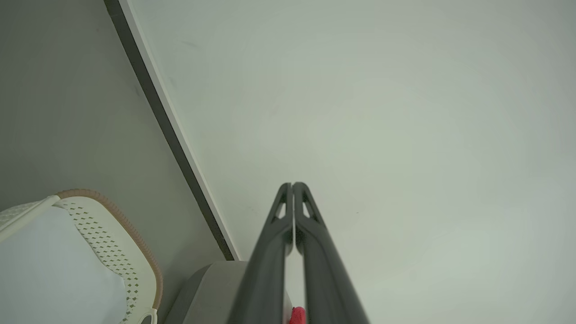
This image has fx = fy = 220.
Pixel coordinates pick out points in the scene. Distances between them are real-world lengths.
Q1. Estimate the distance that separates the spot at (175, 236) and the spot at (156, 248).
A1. 86 mm

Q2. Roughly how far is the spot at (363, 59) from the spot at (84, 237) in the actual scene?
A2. 727 mm

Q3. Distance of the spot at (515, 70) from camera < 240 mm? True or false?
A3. false

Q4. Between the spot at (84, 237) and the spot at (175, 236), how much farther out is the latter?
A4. 322 mm

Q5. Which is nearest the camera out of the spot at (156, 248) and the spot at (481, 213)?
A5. the spot at (156, 248)

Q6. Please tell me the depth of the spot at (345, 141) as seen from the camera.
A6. 674 mm

